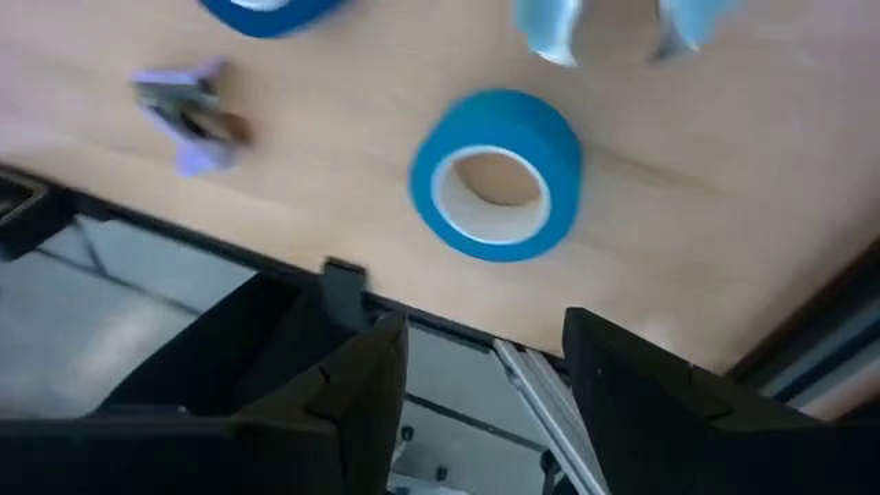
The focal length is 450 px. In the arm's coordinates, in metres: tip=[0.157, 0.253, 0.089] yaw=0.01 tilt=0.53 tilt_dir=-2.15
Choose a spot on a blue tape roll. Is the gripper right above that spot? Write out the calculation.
Blue tape roll: at (498, 175)
Where the gripper would land: (532, 173)
Gap right in the picture ~ -0.016 m
Gap up in the picture ~ -0.022 m
Picture right, in the arm's axes = (cos(yaw), sin(yaw)) = (cos(0.01), sin(0.01)) = (1.000, 0.010)
Picture up, in the arm's axes = (-sin(yaw), cos(yaw)) = (-0.010, 1.000)
Move = gap right * picture right + gap up * picture up = -0.016 * (1.000, 0.010) + (-0.022) * (-0.010, 1.000) = (-0.016, -0.022) m
New position = tip + move = (0.157, 0.253) + (-0.016, -0.022) = (0.141, 0.231) m
Length of the move = sqrt((-0.016)**2 + (-0.022)**2) = 0.027 m
Lined up (within 0.02 m)? 0.027 >= 0.02, so no
